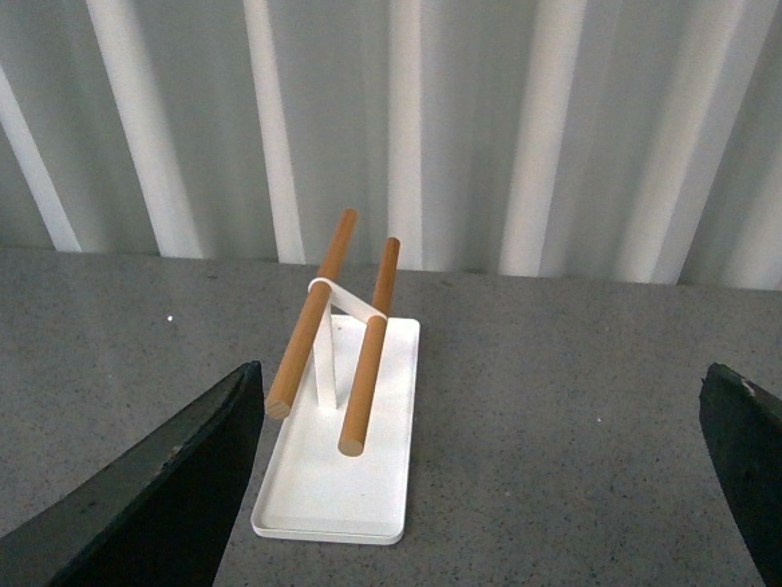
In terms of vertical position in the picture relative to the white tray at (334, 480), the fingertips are further up.
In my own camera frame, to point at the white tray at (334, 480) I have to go down.
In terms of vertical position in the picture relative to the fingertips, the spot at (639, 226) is further up.
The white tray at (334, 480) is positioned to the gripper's left.
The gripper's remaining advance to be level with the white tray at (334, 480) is 7.8 inches.
